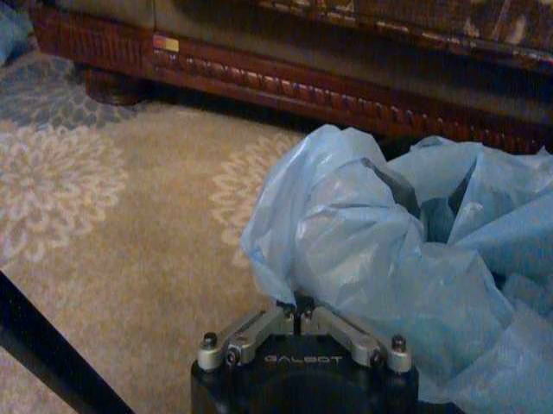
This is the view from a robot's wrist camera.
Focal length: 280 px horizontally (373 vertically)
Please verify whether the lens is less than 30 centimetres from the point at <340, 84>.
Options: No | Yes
No
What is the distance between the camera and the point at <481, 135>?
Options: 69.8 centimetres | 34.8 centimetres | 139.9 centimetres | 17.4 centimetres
69.8 centimetres
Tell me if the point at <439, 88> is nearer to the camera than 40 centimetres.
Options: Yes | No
No
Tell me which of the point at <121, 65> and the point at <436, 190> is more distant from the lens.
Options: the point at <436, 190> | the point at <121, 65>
the point at <121, 65>
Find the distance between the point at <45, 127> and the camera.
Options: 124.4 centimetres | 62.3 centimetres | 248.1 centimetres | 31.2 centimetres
62.3 centimetres
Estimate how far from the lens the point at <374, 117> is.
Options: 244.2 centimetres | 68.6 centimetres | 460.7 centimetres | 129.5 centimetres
68.6 centimetres
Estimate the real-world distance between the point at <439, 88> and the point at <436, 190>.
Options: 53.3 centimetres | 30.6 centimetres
53.3 centimetres
